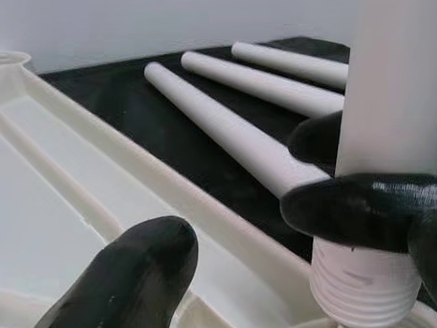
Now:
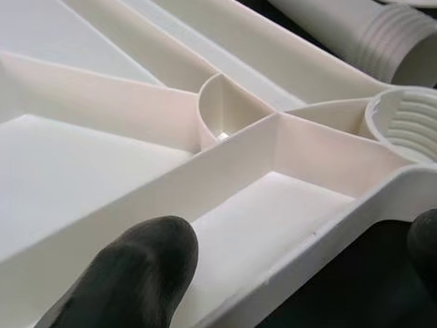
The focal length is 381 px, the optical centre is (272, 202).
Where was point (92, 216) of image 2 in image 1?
out of view
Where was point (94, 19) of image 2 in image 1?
[85, 217]
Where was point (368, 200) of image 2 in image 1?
out of view
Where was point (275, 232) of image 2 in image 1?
out of view
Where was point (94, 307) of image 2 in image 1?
on the gripper
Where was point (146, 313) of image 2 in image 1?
on the gripper
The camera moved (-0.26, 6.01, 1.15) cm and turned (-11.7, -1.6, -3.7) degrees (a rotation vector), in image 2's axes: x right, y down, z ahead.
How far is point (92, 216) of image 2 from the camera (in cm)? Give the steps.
In image 1: out of view, so can't triangulate
Depth ~ 11.7 cm
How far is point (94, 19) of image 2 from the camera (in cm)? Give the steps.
In image 1: (85, 217)
Lens distortion: small
Corrected for the turn = (85, 217) rotated by (11.7, 1.6, 3.7) degrees = (97, 127)
Parallax in y = 127 - 19 = 108 px
Pixels from centre = 127 - 202 = -75 px
Depth = (focal length * move down - pixels from centre * move ahead) / parallax = (381 * 6.01 - (-75) * 1.15) / 108 = (2289.81 - (-86.25)) / 108 = 2376.06 / 108 = 22.0 cm
